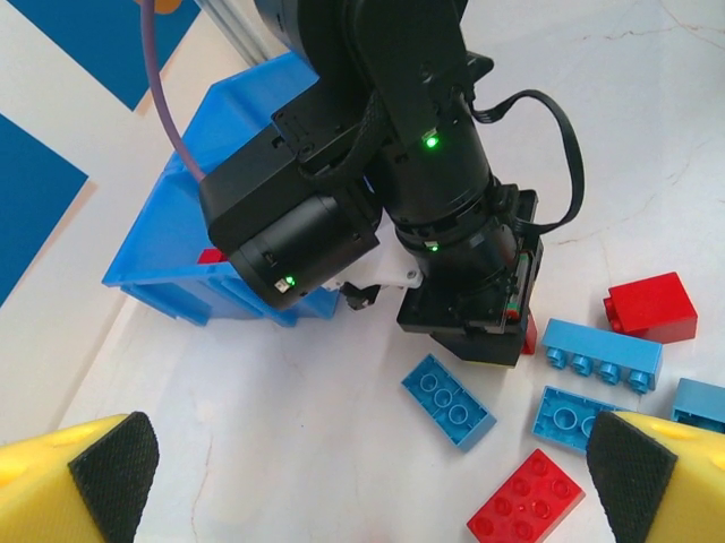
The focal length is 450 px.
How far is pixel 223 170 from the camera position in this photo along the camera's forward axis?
0.634 ft

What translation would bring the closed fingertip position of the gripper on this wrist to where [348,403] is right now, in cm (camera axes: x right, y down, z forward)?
(-1.4, 7.5, 27.6)

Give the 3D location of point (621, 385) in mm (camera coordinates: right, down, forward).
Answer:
(161, 71, 275)

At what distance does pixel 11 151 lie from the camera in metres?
0.535

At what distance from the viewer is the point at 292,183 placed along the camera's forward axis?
0.179 meters

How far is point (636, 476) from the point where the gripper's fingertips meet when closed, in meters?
0.049

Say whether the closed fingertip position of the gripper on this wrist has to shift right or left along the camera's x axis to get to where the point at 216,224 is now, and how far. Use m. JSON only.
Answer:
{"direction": "left", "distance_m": 0.060}

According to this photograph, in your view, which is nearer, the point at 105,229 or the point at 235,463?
the point at 235,463

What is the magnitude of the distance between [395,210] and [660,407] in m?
0.201

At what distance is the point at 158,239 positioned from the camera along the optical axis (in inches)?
19.69

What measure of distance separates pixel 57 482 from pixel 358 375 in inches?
12.60

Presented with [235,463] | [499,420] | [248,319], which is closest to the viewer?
[499,420]

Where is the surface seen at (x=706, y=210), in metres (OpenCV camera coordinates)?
(0.239, -0.042, 0.307)

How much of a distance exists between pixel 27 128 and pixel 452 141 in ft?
1.956

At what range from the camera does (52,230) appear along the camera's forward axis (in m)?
0.570

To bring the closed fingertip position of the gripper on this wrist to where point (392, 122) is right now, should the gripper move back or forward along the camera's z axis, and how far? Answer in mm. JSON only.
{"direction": "forward", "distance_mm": 66}

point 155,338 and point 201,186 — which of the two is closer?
point 201,186

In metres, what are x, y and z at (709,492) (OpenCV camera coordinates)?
(0.049, 0.031, 0.062)

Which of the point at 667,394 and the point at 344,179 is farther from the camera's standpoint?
the point at 667,394

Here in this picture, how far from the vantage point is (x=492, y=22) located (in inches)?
21.43

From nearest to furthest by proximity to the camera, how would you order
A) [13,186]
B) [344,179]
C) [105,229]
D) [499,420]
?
[344,179], [499,420], [13,186], [105,229]

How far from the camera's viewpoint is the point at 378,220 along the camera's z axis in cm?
20.6

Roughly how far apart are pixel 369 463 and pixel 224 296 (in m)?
0.191

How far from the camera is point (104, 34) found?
63.0 centimetres

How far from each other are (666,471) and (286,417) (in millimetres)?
357

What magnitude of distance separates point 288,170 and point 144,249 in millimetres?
376

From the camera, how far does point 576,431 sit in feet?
0.866
